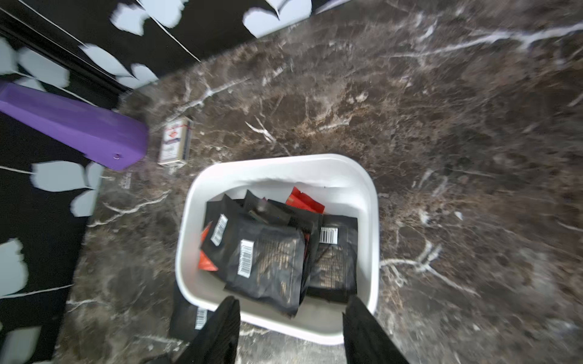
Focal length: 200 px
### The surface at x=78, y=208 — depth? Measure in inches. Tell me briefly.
The surface at x=78, y=208 lies at roughly 20.1 inches from the camera.

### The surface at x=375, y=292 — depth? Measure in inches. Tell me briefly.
The surface at x=375, y=292 lies at roughly 6.7 inches from the camera.

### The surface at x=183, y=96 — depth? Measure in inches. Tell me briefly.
The surface at x=183, y=96 lies at roughly 17.9 inches from the camera.

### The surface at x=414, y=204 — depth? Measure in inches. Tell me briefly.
The surface at x=414, y=204 lies at roughly 9.0 inches from the camera.

